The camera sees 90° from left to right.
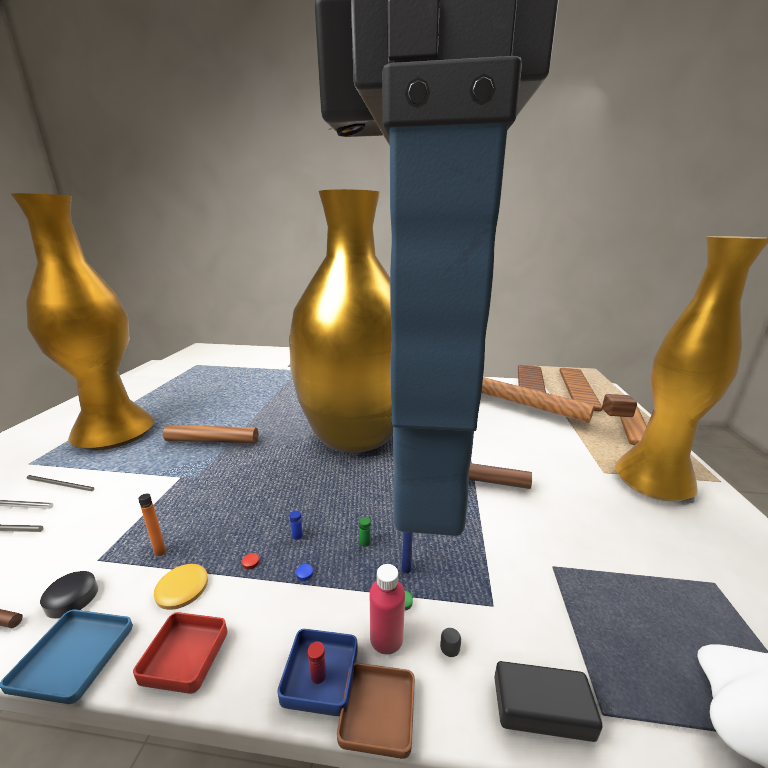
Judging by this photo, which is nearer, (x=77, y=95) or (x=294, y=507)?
(x=294, y=507)

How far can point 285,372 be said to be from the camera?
4.977 feet

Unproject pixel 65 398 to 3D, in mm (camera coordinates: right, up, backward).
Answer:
(-2259, -103, -2712)

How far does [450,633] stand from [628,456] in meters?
0.62

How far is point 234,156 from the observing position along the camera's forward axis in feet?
7.74

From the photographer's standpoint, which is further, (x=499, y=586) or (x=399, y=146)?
(x=499, y=586)

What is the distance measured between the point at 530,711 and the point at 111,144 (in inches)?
131.02

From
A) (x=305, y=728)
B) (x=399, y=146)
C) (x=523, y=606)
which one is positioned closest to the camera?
(x=399, y=146)

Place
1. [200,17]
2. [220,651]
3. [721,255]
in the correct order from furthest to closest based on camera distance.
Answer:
[200,17] → [721,255] → [220,651]

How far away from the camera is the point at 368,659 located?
52.2cm

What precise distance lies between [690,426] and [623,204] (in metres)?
1.96

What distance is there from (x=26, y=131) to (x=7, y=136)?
142 mm

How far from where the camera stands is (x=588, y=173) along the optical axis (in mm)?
2166

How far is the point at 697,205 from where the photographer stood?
7.088 feet

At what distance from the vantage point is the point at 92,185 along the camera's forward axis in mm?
2531

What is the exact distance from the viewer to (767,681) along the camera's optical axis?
1.463 ft

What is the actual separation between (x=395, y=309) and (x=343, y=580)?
644 millimetres

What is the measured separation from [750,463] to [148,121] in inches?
162.47

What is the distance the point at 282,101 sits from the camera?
2.21 metres

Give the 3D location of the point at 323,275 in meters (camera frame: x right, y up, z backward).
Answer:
(-0.132, 0.236, -0.832)

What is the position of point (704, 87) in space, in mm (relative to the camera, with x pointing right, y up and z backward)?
(1645, 1522, -1962)

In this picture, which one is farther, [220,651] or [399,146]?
[220,651]

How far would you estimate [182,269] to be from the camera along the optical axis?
267.5cm
